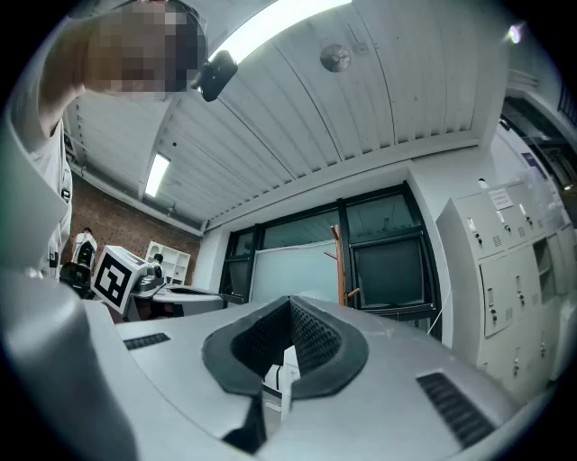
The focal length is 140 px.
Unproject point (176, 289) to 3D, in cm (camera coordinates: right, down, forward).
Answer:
(-19.1, 10.2, 17.9)

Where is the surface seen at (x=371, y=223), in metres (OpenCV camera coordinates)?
(1.122, -0.075, 1.699)

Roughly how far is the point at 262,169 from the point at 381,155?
1632mm

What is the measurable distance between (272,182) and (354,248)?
157.2 cm

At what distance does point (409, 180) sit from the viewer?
1299 millimetres

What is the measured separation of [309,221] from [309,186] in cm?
58.5

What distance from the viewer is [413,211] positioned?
1358 mm

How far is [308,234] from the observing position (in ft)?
7.06

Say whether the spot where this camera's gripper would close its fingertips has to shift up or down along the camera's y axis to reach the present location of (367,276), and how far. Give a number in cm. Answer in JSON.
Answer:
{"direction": "down", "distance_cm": 53.1}

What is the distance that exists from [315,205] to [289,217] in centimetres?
52.9

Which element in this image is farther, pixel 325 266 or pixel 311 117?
pixel 325 266

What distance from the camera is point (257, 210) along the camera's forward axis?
8.149ft

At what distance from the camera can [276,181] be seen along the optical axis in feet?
6.94

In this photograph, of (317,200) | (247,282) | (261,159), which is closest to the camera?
(261,159)

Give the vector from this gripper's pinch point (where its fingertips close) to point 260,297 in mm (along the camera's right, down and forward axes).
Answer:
(-500, 1116, 2046)

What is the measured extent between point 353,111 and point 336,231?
1343mm

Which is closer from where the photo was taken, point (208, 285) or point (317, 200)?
point (317, 200)

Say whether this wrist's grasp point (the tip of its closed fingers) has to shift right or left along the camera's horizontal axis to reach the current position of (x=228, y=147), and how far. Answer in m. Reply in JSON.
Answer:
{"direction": "left", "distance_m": 0.795}

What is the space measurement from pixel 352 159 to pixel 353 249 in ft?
3.86

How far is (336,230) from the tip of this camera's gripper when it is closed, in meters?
0.71

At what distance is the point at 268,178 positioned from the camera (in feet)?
6.76

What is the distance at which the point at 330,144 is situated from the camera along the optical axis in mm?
1474

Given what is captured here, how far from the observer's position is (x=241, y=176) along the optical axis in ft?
6.63

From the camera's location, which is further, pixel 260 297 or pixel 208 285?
pixel 208 285

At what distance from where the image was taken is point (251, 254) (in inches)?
100.53

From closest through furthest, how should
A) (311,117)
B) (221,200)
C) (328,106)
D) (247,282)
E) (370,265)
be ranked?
1. (328,106)
2. (311,117)
3. (370,265)
4. (247,282)
5. (221,200)

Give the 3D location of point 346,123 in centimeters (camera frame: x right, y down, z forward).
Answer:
(62.6, -116.4, 121.6)
